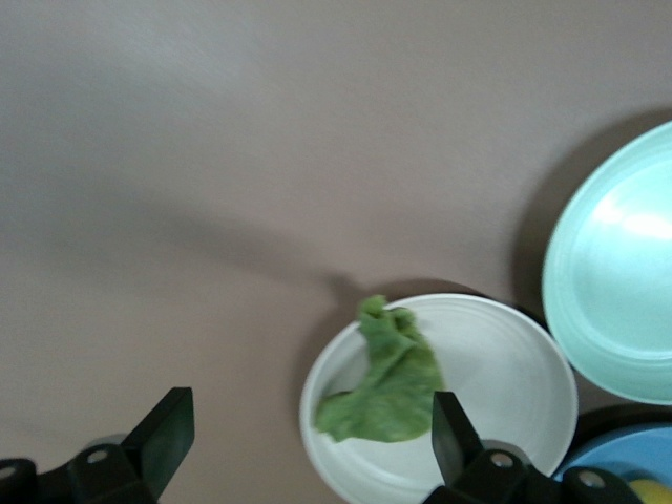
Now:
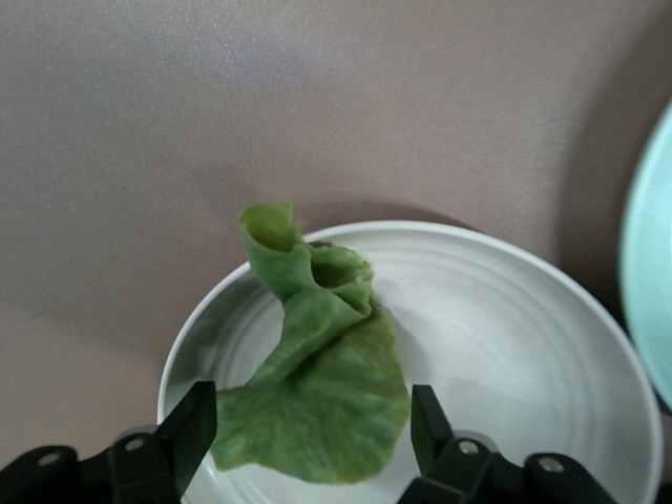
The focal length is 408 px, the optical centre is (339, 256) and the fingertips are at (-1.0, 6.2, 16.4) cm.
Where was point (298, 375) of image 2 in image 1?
[381, 380]
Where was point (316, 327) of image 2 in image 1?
[392, 353]
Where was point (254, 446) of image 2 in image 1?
[353, 426]
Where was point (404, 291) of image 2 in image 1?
[434, 324]
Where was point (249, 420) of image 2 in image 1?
[352, 410]
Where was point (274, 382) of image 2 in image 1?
[368, 386]
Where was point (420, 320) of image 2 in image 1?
[444, 339]
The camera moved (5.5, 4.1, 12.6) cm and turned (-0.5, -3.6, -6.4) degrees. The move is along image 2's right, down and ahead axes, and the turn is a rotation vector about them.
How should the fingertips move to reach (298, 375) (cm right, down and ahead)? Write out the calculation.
Same point in image 1: (381, 380)
Lens distortion: small
With the camera's turn undone = (381, 380) rotated by (0.5, 3.6, 6.4) degrees = (393, 382)
Parallax in x = 393 − 298 = 95 px
Pixels from centre = 393 − 339 = 54 px
Depth = (focal length × move right − pixels from centre × move ahead) ÷ parallax = (408 × 5.5 − 54 × 12.6) ÷ 95 = (2244 − 680.4) ÷ 95 = 1563.6 ÷ 95 = 16.5 cm
Right of the camera = (x − centre x) × depth ÷ focal length = (298 − 339) × 16.5 ÷ 408 = -1.7 cm
Down from the camera = (y − centre y) × depth ÷ focal length = (375 − 256) × 16.5 ÷ 408 = 4.8 cm
Offset = (right, down, depth) − fingertips = (-1.7, 4.8, 16.5) − (-1.0, 6.2, 16.4) = (-0.7, -1.4, 0.1) cm
Between the fingers? maybe
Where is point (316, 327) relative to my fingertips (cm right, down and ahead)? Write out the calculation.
Same point in image 1: (392, 353)
Lens distortion: small
With the camera's turn undone = (392, 353) rotated by (0.5, 3.6, 6.4) degrees = (407, 357)
Parallax in x = 407 − 316 = 91 px
Pixels from centre = 407 − 339 = 68 px
Depth = (focal length × move right − pixels from centre × move ahead) ÷ parallax = (408 × 5.5 − 68 × 12.6) ÷ 91 = (2244 − 856.8) ÷ 91 = 1387.2 ÷ 91 = 15.2 cm
Right of the camera = (x − centre x) × depth ÷ focal length = (316 − 339) × 15.2 ÷ 408 = -0.9 cm
Down from the camera = (y − centre y) × depth ÷ focal length = (327 − 256) × 15.2 ÷ 408 = 2.6 cm
Offset = (right, down, depth) − fingertips = (-0.9, 2.6, 15.2) − (-1.0, 6.2, 16.4) = (0.1, -3.6, -1.2) cm
Between the fingers? no
